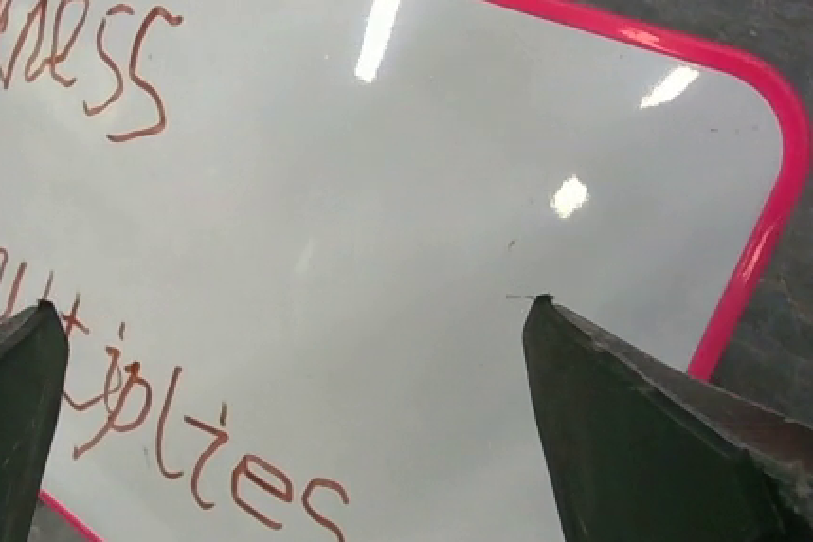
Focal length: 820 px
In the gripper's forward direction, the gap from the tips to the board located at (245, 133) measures 5.0 in.
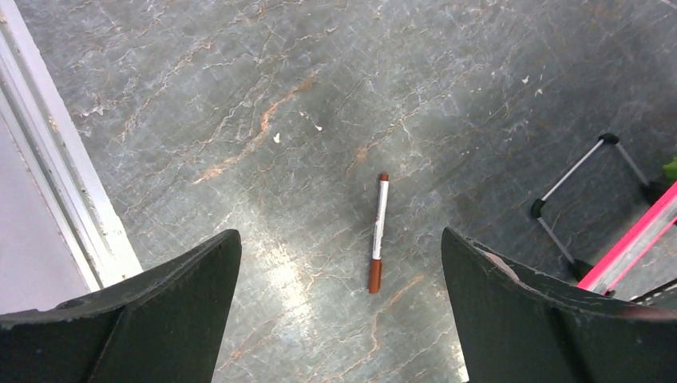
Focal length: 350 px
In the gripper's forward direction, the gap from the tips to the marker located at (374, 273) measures 4.1 in.
